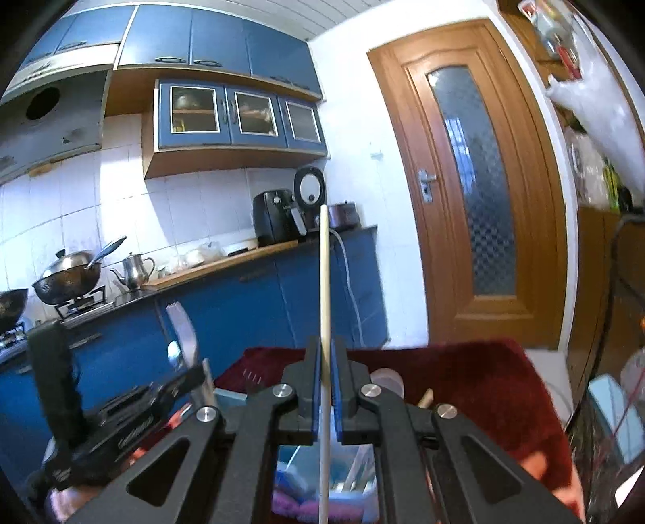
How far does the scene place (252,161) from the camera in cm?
127.4

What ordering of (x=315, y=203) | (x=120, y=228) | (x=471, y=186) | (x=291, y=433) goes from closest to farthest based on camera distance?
1. (x=291, y=433)
2. (x=120, y=228)
3. (x=471, y=186)
4. (x=315, y=203)

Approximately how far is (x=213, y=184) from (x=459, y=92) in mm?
1449

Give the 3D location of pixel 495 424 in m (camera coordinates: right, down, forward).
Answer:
(0.202, 0.169, 0.200)

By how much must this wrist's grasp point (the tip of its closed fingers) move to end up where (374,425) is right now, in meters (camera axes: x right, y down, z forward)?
(0.015, 0.010, -0.061)

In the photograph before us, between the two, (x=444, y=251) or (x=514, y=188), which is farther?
(x=444, y=251)

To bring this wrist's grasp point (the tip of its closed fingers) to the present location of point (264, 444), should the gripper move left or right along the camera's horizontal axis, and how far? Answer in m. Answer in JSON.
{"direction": "left", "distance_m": 0.017}

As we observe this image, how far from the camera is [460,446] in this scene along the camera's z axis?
0.163 feet

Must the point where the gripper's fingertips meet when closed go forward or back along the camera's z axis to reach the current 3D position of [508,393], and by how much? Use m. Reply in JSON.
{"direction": "forward", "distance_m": 0.105}

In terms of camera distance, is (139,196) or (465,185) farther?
(465,185)

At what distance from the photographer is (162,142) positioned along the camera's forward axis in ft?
2.388

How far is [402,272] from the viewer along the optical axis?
1455 mm

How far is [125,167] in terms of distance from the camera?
0.837 metres

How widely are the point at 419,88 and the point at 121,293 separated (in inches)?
72.29

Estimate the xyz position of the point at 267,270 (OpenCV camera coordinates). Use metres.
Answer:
(-0.208, -0.035, 0.907)

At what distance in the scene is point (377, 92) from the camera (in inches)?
45.13

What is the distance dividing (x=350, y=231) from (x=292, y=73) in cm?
109.9

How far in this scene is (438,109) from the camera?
0.971 m

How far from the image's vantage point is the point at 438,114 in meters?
0.983

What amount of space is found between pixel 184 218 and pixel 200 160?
1.026ft

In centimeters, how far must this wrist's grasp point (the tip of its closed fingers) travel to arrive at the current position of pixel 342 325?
114.0

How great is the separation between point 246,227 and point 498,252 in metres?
1.409

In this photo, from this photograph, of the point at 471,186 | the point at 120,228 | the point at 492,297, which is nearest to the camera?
the point at 120,228

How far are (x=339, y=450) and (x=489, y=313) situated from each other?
1.315 metres

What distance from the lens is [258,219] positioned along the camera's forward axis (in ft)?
4.037

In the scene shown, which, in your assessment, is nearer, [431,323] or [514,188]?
[514,188]

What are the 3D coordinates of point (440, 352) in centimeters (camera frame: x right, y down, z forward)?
(20.7, 12.7, 39.0)
